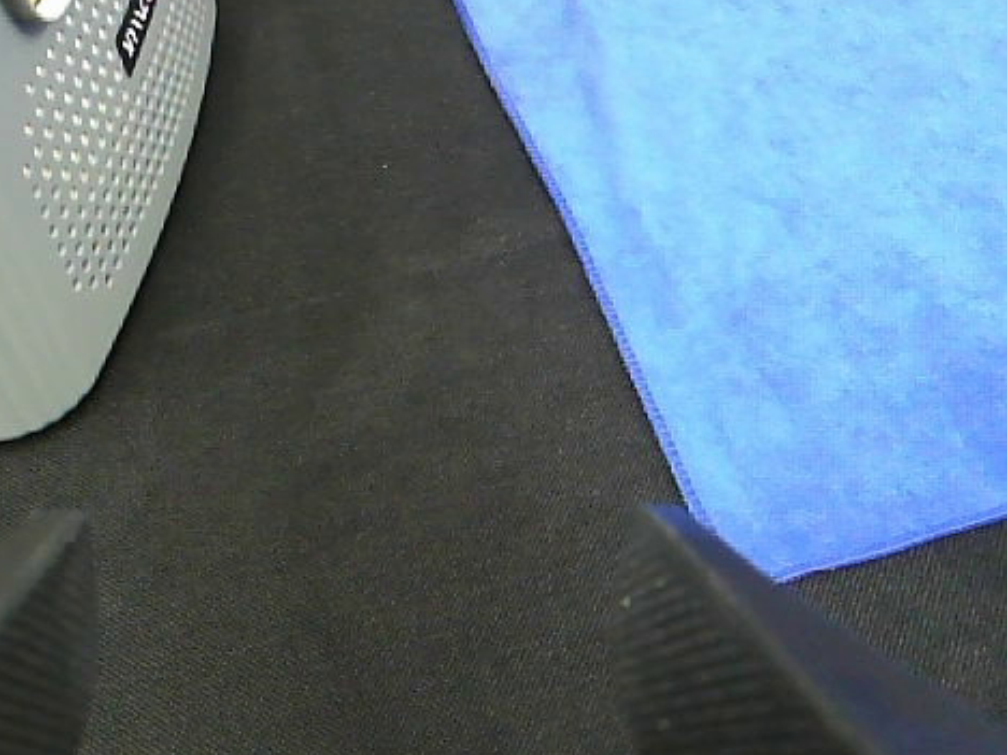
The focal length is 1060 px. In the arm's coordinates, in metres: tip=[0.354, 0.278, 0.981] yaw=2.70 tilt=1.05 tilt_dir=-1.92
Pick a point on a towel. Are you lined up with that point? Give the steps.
Towel: at (788, 160)
Going straight down, the gripper lands: below the picture
Gap right in the picture ≈ 0.170 m
Gap up in the picture ≈ 0.316 m
Picture right, in the arm's axes = (cos(yaw), sin(yaw)) = (cos(2.70), sin(2.70)) = (-0.904, 0.427)
Picture up, in the arm's axes = (-sin(yaw), cos(yaw)) = (-0.427, -0.904)
Move = gap right × picture right + gap up × picture up = 0.170 × (-0.904, 0.427) + 0.316 × (-0.427, -0.904) = (-0.289, -0.213) m
Goal = tip + move = (0.354, 0.278) + (-0.289, -0.213) = (0.065, 0.065) m
Length of the move = √((-0.289)² + (-0.213)²) = 0.359 m
Lined up (within 0.02 m)? 0.359 ≥ 0.02, so no
